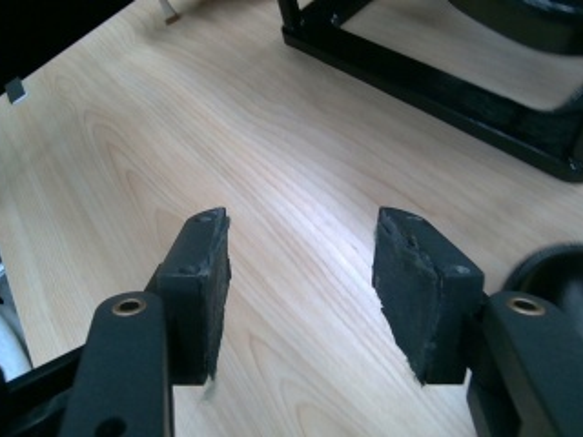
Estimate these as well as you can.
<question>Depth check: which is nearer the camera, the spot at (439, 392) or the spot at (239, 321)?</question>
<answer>The spot at (439, 392).</answer>
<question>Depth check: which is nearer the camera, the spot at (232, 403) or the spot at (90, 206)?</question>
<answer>The spot at (232, 403).</answer>
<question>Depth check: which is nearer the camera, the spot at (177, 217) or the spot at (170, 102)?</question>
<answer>The spot at (177, 217).</answer>
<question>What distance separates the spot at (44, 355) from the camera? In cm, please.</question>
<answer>Approx. 25.7 cm.</answer>
